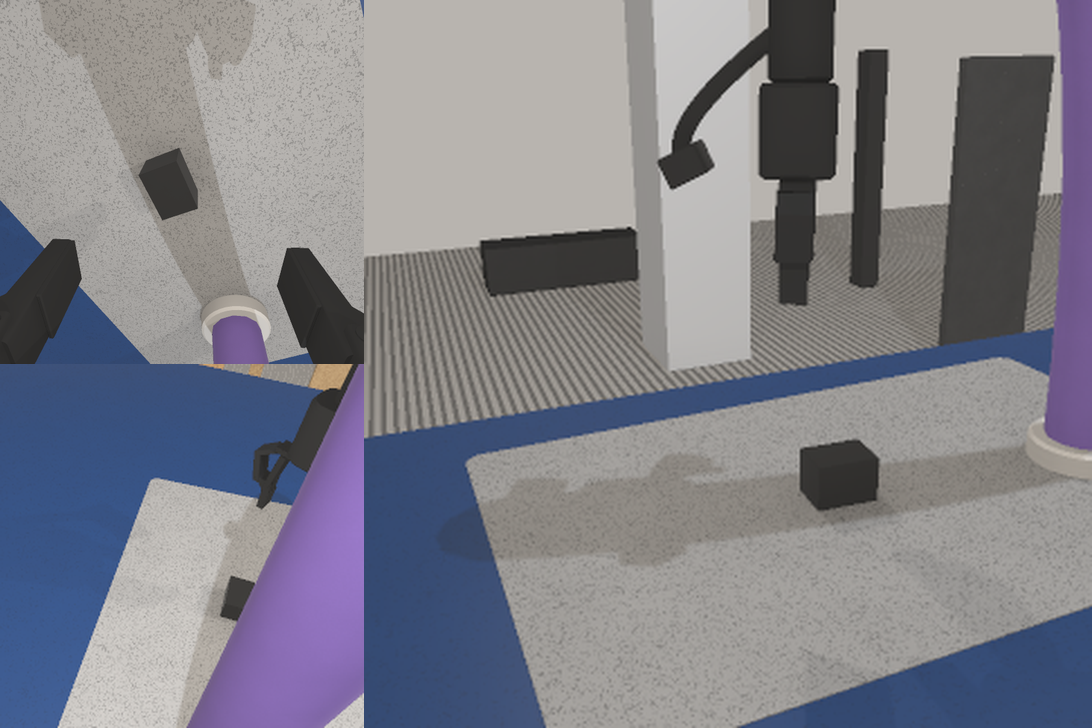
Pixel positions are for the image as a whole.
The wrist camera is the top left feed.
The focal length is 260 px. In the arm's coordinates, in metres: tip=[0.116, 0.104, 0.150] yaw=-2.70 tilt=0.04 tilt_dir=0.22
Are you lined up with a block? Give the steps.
Block: pixel (170, 184)
Where the gripper would land: (190, 142)
Gap right in the picture ≈ -0.015 m
Gap up in the picture ≈ -0.028 m
Picture right, in the arm's axes = (cos(yaw), sin(yaw)) = (cos(-2.70), sin(-2.70)) = (-0.904, -0.427)
Picture up, in the arm's axes = (-sin(yaw), cos(yaw)) = (0.427, -0.904)
Move = gap right × picture right + gap up × picture up = -0.015 × (-0.904, -0.427) + (-0.028) × (0.427, -0.904) = (0.002, 0.032) m
Goal = tip + move = (0.116, 0.104) + (0.002, 0.032) = (0.118, 0.136) m
Distance to move = √(0.002² + 0.032²) = 0.032 m
Lined up (within 0.02 m)? 0.032 ≥ 0.02, so no
